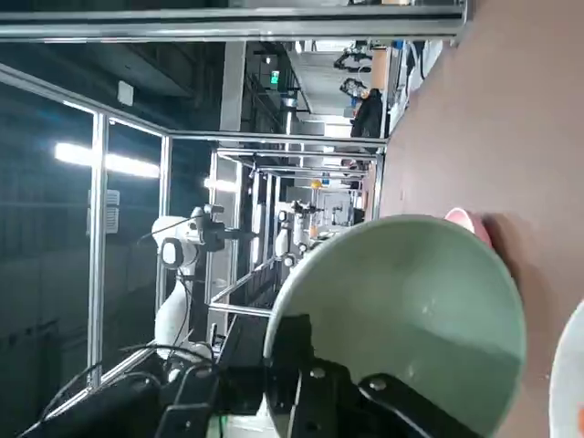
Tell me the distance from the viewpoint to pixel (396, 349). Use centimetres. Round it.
18 centimetres or so.
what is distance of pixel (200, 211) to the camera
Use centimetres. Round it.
Around 113 centimetres.
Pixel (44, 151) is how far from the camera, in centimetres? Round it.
It's 266 centimetres away.
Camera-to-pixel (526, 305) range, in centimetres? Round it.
Approximately 30 centimetres.
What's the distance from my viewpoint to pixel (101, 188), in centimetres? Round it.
Depth: 135 centimetres.
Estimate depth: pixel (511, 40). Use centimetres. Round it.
Roughly 37 centimetres from the viewpoint.
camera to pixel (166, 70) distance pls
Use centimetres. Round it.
Roughly 375 centimetres.
